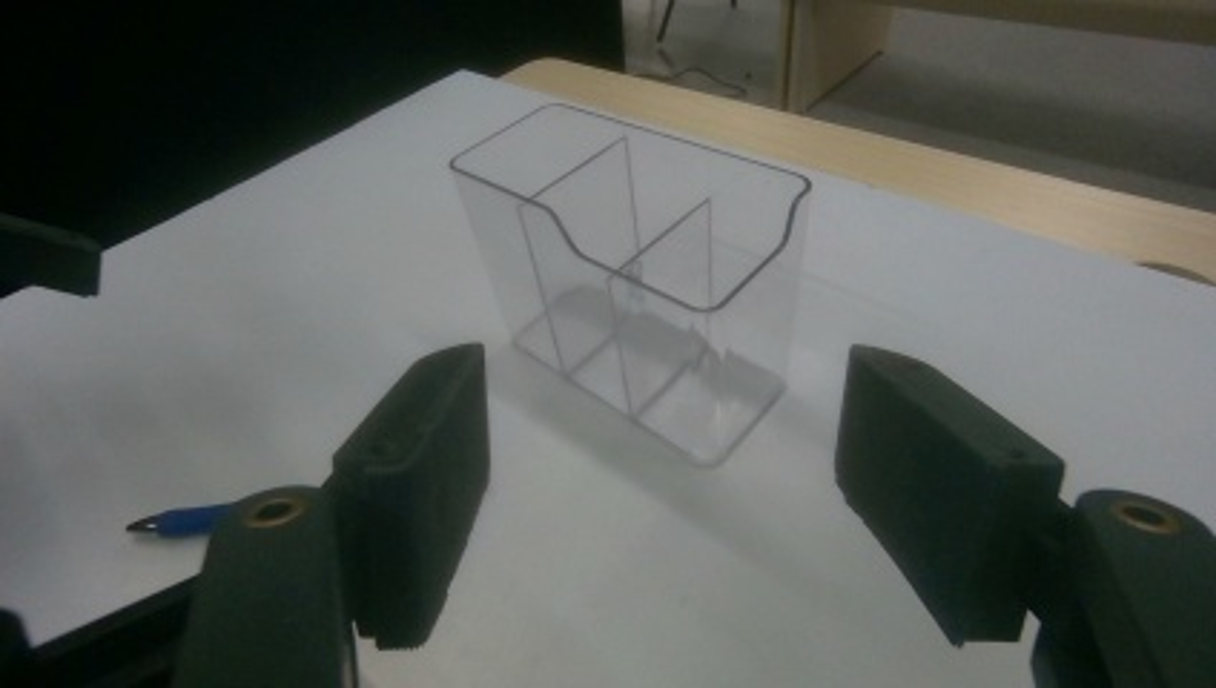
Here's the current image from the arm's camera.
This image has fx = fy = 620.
1. Measured side to side, is the organizer larger than 30 centimetres? True or false?
False.
